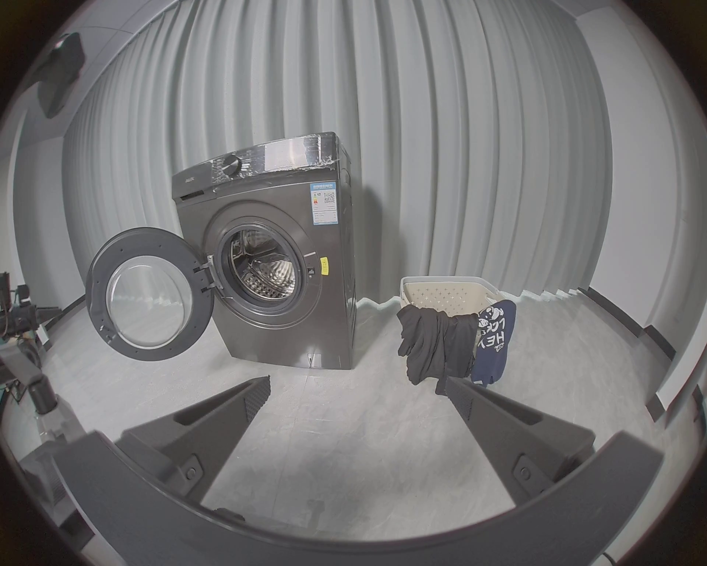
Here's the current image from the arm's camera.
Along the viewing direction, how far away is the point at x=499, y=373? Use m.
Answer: Somewhere near 0.579 metres.
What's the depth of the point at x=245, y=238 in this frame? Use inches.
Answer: Depth: 34.0 inches.
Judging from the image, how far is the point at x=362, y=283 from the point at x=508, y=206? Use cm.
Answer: Straight line: 103.1 centimetres.
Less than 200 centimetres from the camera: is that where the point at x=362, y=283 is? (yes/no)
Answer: yes
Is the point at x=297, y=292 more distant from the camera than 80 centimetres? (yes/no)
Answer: no
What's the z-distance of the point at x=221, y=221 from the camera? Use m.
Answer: It's 0.525 metres away.
